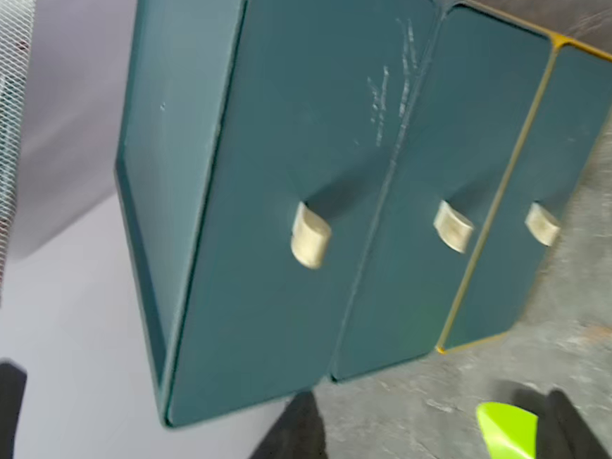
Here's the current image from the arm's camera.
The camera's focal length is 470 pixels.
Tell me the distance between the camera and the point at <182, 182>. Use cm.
20.8
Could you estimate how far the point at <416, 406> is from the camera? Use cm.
42.6
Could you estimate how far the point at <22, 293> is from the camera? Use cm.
60.8
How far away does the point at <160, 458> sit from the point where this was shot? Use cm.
67.6
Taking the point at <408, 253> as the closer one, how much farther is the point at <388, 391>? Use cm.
23.3
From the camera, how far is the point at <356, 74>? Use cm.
17.1
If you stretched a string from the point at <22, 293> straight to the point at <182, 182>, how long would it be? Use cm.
47.3
